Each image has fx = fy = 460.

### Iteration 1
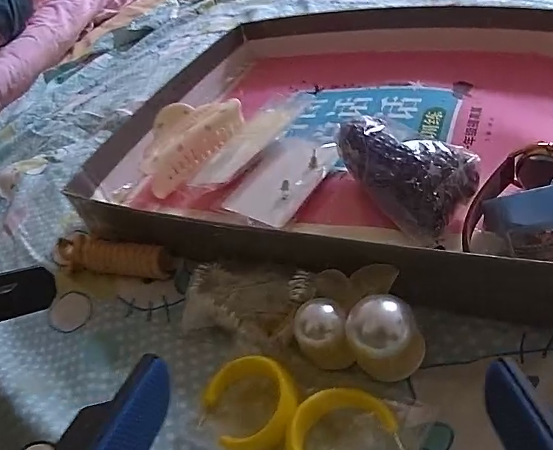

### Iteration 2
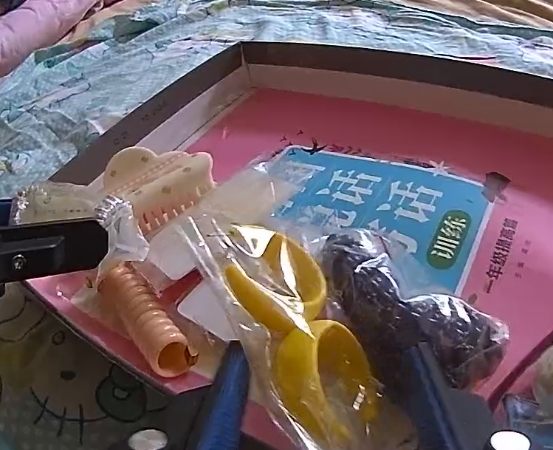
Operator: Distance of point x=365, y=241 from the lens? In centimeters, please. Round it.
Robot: roughly 15 centimeters
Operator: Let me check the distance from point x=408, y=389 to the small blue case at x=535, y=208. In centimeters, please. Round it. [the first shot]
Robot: roughly 8 centimeters
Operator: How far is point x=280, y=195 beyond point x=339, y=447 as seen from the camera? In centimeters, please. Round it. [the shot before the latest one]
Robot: roughly 10 centimeters
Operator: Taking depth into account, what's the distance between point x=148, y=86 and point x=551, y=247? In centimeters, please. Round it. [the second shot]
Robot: roughly 35 centimeters
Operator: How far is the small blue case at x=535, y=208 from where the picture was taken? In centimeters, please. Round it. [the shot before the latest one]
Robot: roughly 13 centimeters
